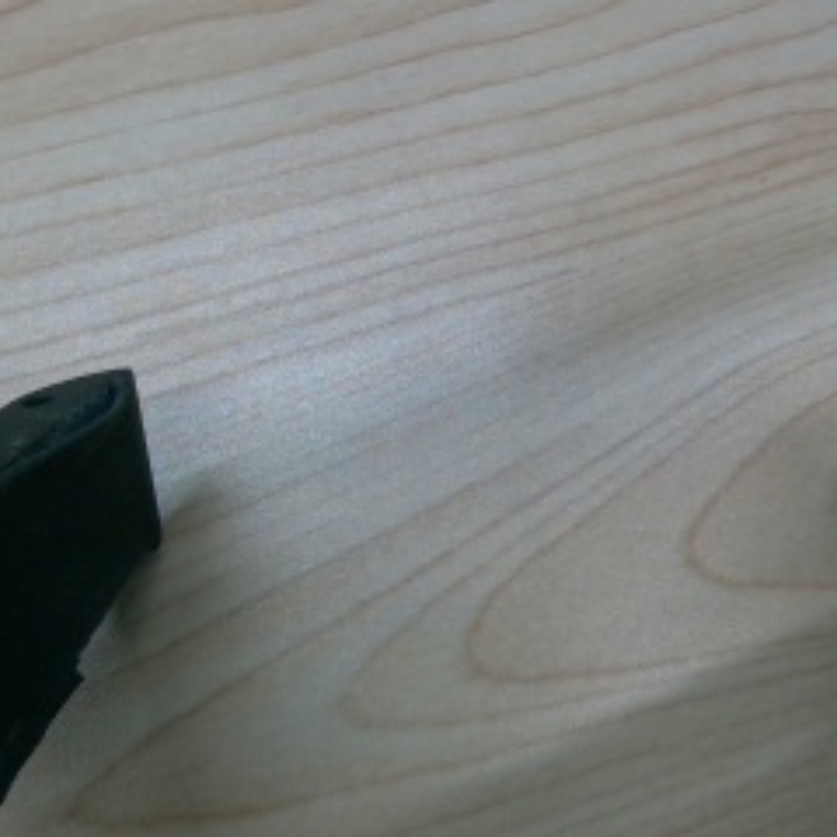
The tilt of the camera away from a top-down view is 23°.
